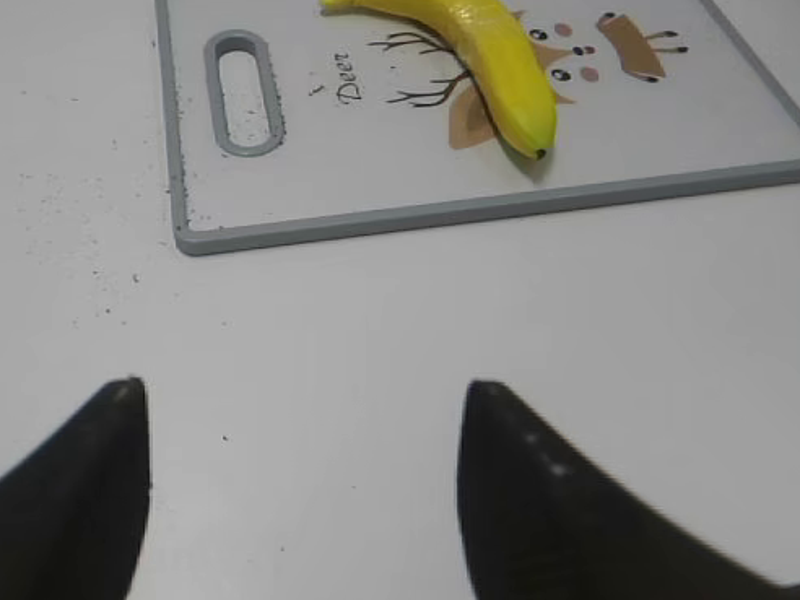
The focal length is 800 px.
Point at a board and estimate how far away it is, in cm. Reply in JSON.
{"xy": [303, 212], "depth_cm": 42.1}
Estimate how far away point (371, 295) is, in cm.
39.2
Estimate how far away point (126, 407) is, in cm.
10.6
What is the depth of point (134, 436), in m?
0.108
